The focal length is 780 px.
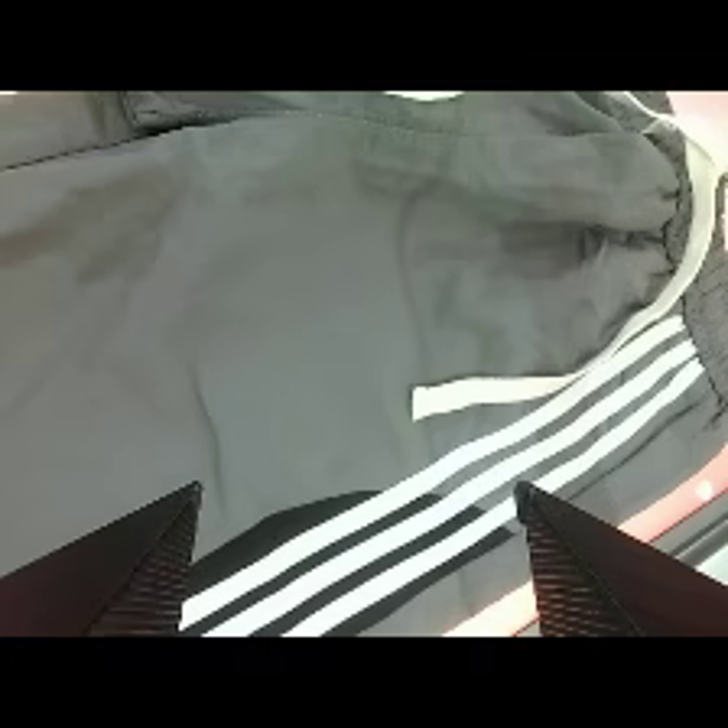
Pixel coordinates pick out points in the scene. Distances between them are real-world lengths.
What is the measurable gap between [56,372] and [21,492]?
0.167ft

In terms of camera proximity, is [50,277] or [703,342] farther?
[703,342]

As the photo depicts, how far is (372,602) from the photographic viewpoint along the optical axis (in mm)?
375

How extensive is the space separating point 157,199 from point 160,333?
0.198 feet

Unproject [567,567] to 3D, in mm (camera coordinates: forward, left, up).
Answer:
(98, -29, -24)

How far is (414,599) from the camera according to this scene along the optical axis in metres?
0.385

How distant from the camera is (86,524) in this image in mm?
327

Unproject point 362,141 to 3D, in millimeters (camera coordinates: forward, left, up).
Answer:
(395, -12, 119)

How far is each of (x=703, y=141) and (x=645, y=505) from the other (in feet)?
0.773

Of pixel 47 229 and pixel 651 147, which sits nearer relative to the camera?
pixel 47 229

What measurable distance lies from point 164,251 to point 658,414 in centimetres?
30.0

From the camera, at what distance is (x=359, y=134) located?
39.5 centimetres

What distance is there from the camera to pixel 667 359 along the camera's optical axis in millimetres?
470

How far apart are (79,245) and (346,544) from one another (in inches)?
7.16

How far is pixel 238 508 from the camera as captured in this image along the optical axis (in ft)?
1.161

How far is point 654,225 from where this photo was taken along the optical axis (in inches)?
18.67

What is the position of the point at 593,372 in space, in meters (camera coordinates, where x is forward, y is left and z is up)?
(0.445, -0.145, 0.003)

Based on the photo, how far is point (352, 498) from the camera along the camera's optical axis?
1.233 ft

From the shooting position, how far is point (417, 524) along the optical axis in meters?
0.389

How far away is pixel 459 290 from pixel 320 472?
12.3 cm
